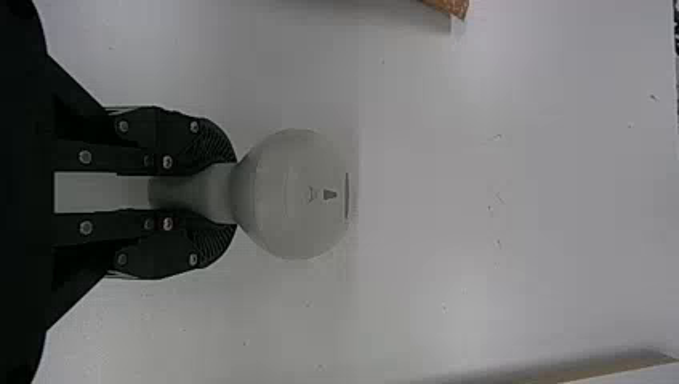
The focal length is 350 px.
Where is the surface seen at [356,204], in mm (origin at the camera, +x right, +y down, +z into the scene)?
(8, 10, 256)

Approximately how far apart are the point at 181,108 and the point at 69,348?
0.160 metres

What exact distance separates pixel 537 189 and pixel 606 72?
141 millimetres

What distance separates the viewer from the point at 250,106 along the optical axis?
0.786 ft

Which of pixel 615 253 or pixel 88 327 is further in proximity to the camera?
pixel 615 253

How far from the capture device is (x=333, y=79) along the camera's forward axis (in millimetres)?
257

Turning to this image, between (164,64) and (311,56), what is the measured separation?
0.324ft

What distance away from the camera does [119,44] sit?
0.720 feet

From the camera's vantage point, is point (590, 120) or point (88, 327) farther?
point (590, 120)

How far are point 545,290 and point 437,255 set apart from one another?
10.7cm

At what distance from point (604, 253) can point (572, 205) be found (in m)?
0.056

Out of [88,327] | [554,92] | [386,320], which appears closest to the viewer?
[88,327]

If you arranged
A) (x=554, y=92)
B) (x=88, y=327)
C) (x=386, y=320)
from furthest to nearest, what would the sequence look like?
(x=554, y=92), (x=386, y=320), (x=88, y=327)

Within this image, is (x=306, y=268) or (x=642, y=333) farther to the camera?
(x=642, y=333)

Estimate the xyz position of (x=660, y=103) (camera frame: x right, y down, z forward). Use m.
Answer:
(0.314, -0.087, 0.344)

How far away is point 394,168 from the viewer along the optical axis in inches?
10.45

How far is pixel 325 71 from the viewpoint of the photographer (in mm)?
256

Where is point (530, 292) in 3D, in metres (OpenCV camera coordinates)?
(0.156, 0.086, 0.291)

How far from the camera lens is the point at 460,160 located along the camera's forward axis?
0.921ft

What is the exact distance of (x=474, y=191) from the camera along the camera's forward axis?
0.927 feet

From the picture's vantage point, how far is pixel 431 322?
266 millimetres

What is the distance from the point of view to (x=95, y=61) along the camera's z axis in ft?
0.707

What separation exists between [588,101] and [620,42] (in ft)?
0.248
